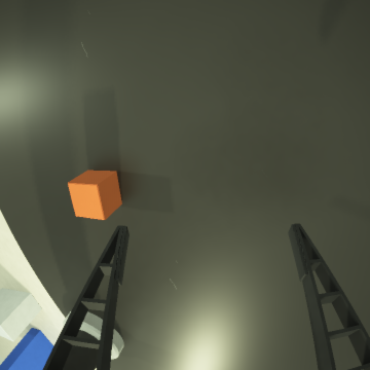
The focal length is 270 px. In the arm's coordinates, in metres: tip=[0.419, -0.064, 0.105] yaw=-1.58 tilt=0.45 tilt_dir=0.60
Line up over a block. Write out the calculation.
Block: at (96, 193)
Spot straight below the gripper: (227, 185)
Offset right in the picture ≈ -0.090 m
Offset up in the picture ≈ -0.006 m
Picture right, in the arm's axes = (cos(yaw), sin(yaw)) = (cos(-1.58), sin(-1.58)) = (-0.009, -1.000)
Picture up, in the arm's axes = (-sin(yaw), cos(yaw)) = (1.000, -0.009)
Move = offset right · picture right + offset up · picture up = -0.090 · (-0.009, -1.000) + (-0.006) · (1.000, -0.009) = (-0.005, 0.090) m
Target = tip + move = (0.419, -0.064) + (-0.005, 0.090) = (0.414, 0.026) m
Length of the move = √((-0.005)² + 0.090²) = 0.090 m
Lined up to begin with (within 0.02 m)? 0.090 ≥ 0.02, so no
